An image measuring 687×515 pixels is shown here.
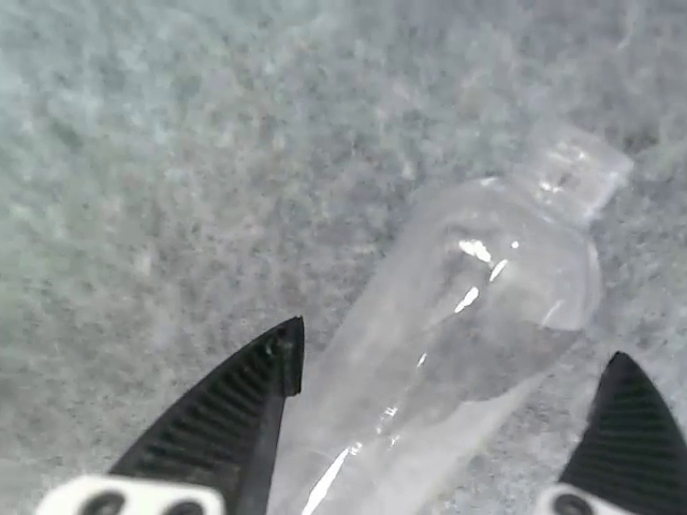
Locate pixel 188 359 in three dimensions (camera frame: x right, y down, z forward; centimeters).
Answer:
(-4.7, 2.9, 13.8)

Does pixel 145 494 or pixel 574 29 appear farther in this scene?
pixel 574 29

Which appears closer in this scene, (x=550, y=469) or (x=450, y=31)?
(x=450, y=31)

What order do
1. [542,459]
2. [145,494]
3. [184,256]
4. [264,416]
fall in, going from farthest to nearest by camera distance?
[542,459]
[184,256]
[264,416]
[145,494]

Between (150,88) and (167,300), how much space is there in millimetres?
54

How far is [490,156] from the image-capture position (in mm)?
121

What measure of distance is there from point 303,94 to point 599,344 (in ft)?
0.358

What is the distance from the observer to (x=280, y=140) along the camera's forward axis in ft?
0.385

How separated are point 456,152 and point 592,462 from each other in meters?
0.074

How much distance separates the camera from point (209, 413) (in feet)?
0.318

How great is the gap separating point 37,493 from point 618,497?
166 millimetres

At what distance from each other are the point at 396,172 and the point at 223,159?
4.3 cm

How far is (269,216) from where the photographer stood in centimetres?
12.4

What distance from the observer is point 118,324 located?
13.3 centimetres

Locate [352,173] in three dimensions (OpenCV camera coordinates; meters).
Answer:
(0.000, -0.021, 0.121)

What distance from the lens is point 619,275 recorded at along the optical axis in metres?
0.134

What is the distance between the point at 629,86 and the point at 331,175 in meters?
0.074

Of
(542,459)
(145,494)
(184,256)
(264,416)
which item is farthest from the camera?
(542,459)

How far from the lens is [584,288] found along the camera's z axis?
135 millimetres

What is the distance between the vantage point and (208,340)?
0.136m

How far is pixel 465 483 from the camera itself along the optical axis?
160mm

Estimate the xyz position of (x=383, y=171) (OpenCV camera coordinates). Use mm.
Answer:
(8, -22, 121)

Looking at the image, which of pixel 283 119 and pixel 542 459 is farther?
pixel 542 459
